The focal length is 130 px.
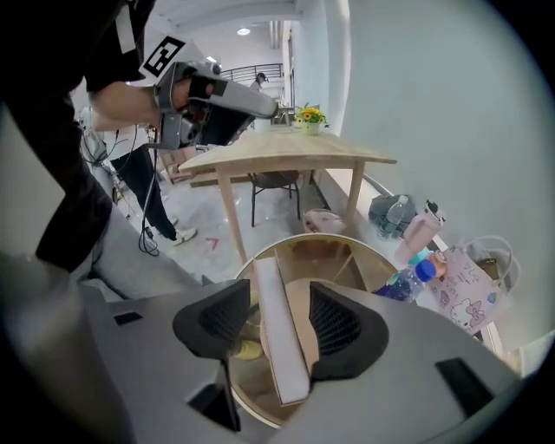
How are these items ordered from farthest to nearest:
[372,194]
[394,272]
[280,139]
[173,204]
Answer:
[173,204]
[372,194]
[280,139]
[394,272]

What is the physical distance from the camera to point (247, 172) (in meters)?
0.493

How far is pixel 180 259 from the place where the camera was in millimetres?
987

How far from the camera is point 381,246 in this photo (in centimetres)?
50.3

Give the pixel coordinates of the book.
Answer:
(280, 347)

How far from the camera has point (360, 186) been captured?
0.536 meters

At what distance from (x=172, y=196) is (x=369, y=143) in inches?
106.44

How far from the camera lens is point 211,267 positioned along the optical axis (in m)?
0.942

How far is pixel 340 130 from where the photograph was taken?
3.429 feet

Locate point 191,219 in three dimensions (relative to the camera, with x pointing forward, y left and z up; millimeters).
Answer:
(1371, 1052, -16)

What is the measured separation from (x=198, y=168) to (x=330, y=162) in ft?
1.545

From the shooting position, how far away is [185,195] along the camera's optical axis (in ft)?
5.925

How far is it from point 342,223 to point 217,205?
55.74 inches

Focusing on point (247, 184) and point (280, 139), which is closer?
point (280, 139)

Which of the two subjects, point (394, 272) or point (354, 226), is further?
point (354, 226)

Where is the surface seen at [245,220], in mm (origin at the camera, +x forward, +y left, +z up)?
(1284, 347, -22)

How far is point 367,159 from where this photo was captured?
367 mm

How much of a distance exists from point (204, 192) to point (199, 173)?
0.614 meters
